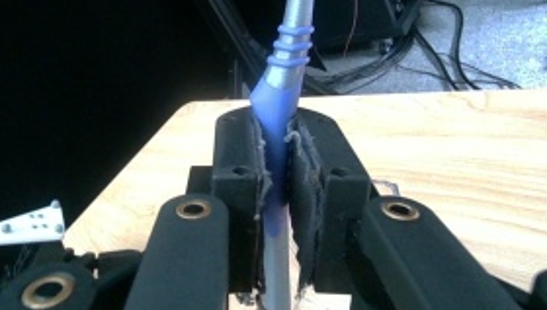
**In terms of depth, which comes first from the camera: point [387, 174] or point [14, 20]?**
point [387, 174]

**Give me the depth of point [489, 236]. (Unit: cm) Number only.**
28.6

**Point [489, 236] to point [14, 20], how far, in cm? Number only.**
109.6

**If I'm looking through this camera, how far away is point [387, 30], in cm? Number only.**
160.2

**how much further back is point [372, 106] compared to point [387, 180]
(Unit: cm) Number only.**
8.2

